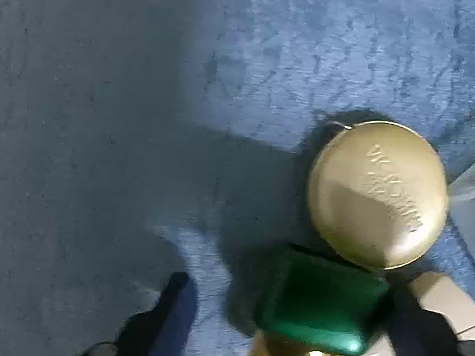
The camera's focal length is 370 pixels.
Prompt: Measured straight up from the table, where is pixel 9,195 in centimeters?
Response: 0.0 centimetres

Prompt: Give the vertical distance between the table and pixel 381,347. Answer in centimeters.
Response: 2.3 centimetres

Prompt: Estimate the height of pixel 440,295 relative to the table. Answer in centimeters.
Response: 2.0 centimetres

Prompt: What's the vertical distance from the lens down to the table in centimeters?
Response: 13.3 centimetres

